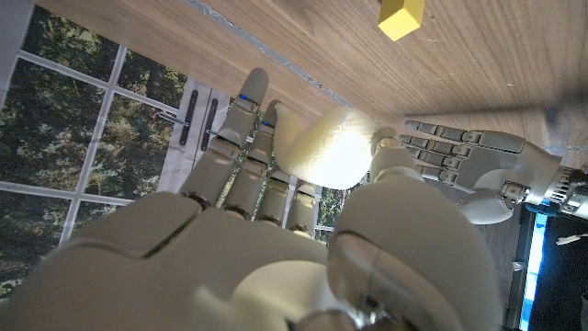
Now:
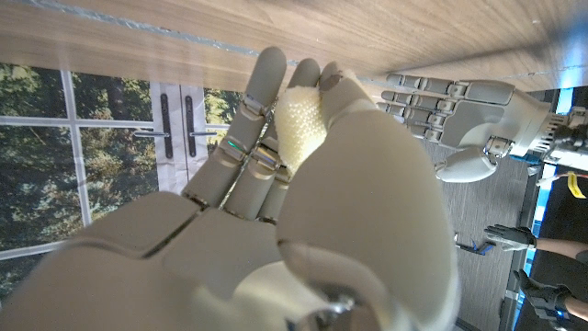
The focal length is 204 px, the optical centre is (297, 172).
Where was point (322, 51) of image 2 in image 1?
[343, 77]
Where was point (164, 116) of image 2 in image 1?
[190, 108]
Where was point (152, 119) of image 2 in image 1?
[178, 107]
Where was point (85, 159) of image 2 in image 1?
[108, 121]
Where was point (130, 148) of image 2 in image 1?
[151, 125]
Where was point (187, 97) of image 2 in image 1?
[214, 100]
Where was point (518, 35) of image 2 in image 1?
[498, 97]
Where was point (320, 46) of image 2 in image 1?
[343, 70]
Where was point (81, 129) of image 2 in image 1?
[115, 94]
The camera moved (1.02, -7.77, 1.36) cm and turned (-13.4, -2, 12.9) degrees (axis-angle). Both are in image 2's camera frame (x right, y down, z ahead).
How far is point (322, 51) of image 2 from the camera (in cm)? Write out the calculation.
Match in image 1: (343, 77)
Lens distortion: small, but non-square pixels can throw off triangulation
Estimated depth ~ 25.9 cm
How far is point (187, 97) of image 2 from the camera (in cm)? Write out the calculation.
Match in image 1: (214, 100)
Lens distortion: small, but non-square pixels can throw off triangulation
Estimated depth ~ 45.3 cm
